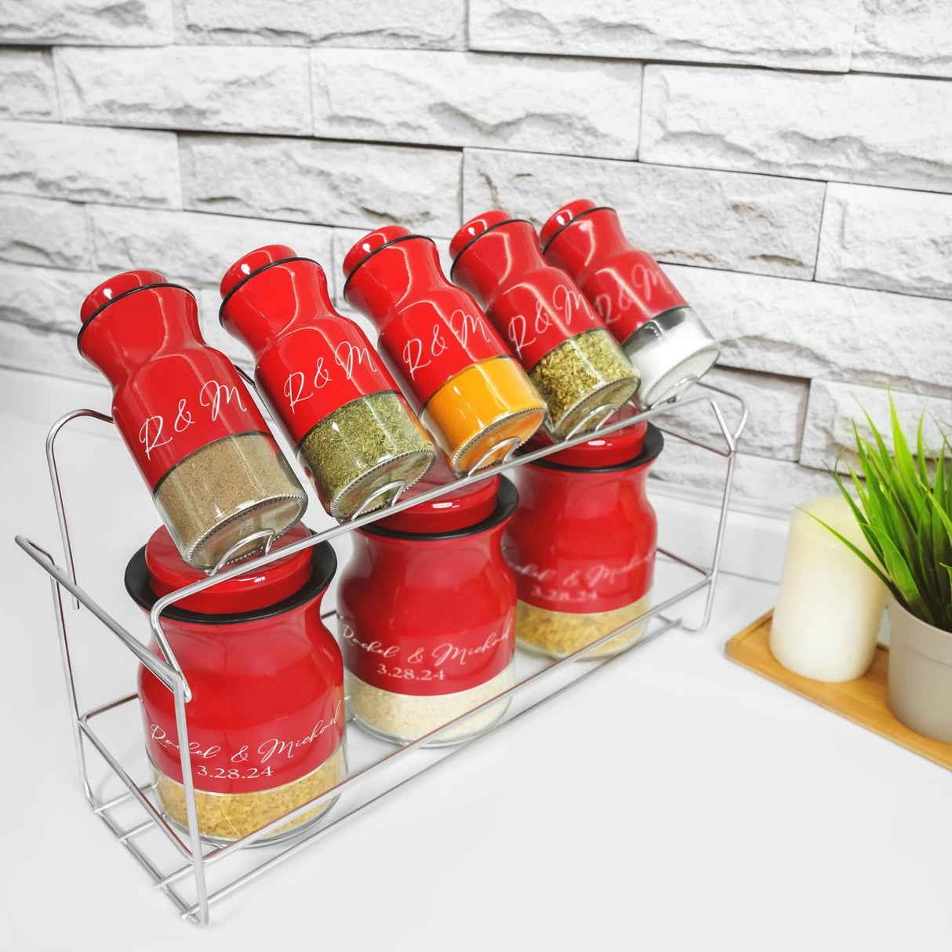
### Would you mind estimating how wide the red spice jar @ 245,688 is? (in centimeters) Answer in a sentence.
The red spice jar @ 245,688 is approximately 8.0 cm in width.

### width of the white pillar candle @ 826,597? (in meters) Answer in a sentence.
For the white pillar candle @ 826,597, the width is 0.053 m.

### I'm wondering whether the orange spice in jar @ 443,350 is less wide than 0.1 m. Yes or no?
Yes.

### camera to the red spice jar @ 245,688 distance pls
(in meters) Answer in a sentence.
In camera coordinates, the red spice jar @ 245,688 has a depth of 0.554 m.

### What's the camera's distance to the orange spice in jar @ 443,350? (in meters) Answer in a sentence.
The orange spice in jar @ 443,350 lies at roughly 0.572 m from the camera.

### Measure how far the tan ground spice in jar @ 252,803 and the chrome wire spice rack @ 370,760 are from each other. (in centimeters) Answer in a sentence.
Measured point to point, the tan ground spice in jar @ 252,803 and the chrome wire spice rack @ 370,760 are 8.4 cm apart.

